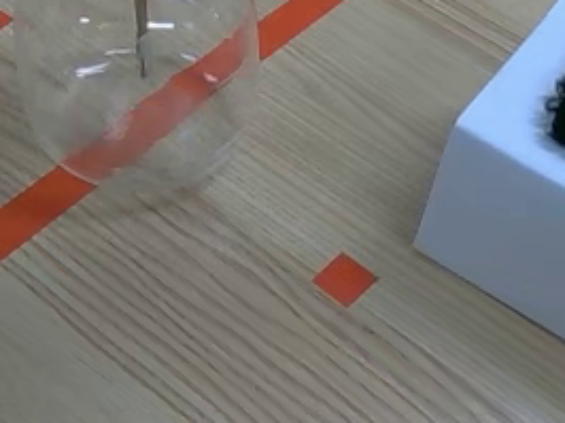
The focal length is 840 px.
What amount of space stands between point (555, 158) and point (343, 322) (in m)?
0.10

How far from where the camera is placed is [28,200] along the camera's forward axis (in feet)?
1.14

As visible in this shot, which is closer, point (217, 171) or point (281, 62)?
point (217, 171)

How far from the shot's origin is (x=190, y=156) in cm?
33.8

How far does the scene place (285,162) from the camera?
37.0 cm

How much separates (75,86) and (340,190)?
4.75 inches

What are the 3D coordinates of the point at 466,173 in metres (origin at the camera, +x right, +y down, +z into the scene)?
(0.066, -0.014, 0.294)

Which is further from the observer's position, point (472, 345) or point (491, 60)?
point (491, 60)

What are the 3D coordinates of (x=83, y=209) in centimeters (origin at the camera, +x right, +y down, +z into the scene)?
(-8.0, -0.1, 34.7)

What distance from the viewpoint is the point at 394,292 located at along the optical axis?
33.2 cm

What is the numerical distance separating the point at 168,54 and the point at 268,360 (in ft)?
0.38

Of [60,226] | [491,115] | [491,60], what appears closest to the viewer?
[491,115]

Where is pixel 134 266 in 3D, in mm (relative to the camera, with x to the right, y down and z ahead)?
(-57, 22, 332)

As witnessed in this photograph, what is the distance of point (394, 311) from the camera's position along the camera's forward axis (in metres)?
0.33

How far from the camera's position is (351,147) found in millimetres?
377

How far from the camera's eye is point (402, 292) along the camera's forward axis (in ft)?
1.09

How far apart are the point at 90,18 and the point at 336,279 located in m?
0.13

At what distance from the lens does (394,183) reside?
1.201 ft

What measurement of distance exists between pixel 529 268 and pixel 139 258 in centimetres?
15.2

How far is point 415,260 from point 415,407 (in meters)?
0.07

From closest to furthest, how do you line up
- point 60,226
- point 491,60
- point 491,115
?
point 491,115 → point 60,226 → point 491,60

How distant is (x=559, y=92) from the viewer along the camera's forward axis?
29.2 cm

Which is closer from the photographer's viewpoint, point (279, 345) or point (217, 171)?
point (279, 345)
